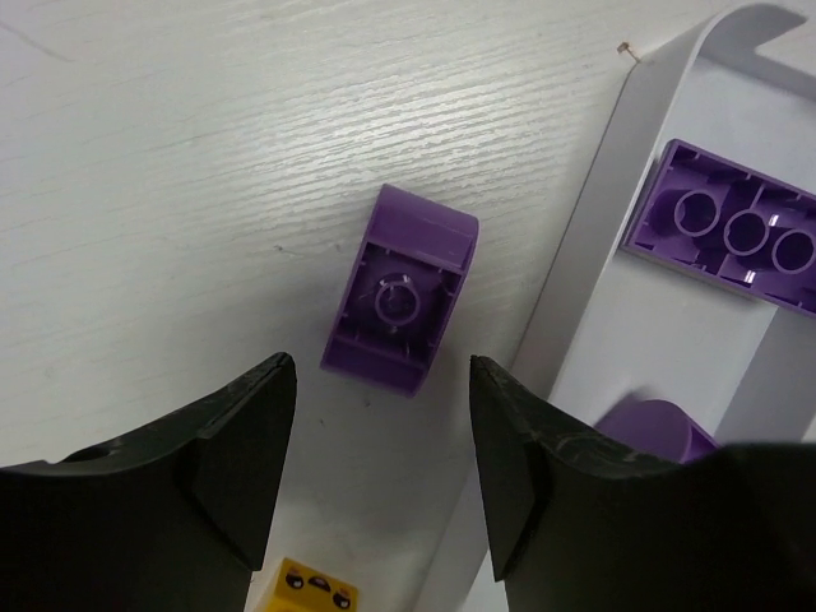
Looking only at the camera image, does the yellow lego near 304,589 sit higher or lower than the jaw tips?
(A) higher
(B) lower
B
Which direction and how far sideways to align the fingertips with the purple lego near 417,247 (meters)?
0.011 meters to the right
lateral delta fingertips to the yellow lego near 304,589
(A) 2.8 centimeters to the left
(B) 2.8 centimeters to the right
A
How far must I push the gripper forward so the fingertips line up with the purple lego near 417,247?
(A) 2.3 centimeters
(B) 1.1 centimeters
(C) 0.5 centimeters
A
